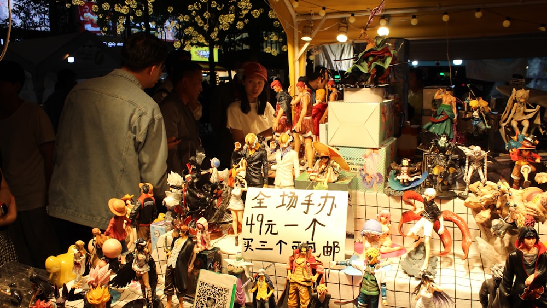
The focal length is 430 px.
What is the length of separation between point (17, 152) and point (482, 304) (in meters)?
3.30

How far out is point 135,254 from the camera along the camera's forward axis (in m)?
2.39

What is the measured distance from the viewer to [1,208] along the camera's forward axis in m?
2.77

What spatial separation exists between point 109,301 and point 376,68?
2440 mm

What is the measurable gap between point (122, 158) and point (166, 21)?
9.13ft

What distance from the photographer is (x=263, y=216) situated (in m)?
2.63

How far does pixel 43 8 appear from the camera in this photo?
14.8 feet

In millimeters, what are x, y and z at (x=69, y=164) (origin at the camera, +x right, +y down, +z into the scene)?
(-1290, 66, 2738)

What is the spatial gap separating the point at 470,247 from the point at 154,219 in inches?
80.9

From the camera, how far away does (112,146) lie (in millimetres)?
2717

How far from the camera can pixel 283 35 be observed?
557 centimetres

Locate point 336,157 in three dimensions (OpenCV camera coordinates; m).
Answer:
(0.43, 0.03, 2.96)

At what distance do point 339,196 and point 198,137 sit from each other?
1852 millimetres

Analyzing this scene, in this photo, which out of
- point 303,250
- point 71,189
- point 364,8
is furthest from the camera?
point 364,8

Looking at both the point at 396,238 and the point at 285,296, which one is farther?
the point at 396,238

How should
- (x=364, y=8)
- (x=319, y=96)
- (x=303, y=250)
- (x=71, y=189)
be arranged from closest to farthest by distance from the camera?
(x=303, y=250) < (x=71, y=189) < (x=319, y=96) < (x=364, y=8)

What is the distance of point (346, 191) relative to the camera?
112 inches

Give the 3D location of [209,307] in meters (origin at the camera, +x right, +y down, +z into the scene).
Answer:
(-0.35, 0.83, 2.35)

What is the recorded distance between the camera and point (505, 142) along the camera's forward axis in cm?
341

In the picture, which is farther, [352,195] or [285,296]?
[352,195]

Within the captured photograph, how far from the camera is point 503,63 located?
665cm

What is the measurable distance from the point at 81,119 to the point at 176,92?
4.26 ft

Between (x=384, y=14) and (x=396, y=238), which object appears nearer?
(x=396, y=238)
